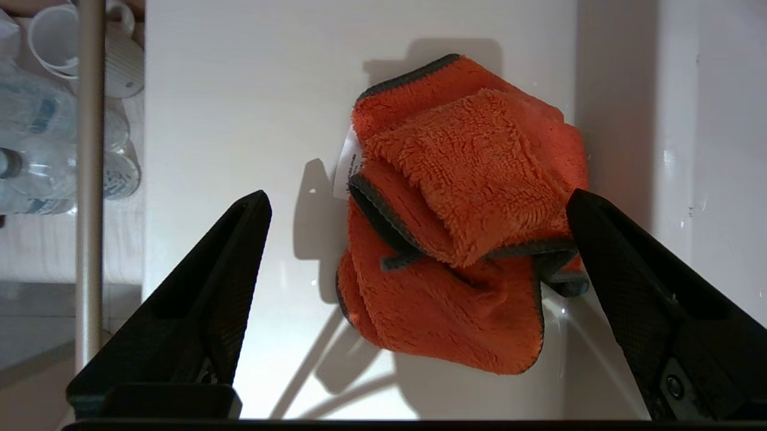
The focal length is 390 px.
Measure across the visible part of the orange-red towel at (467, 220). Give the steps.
Real span ≈ 13.8 cm
Opposite edges: (455, 361), (481, 67)
Span in pixels = sqrt((481 - 455)^2 + (361 - 67)^2) = 295 px
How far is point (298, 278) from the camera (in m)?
0.196
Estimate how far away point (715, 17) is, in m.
0.223
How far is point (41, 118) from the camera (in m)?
0.460
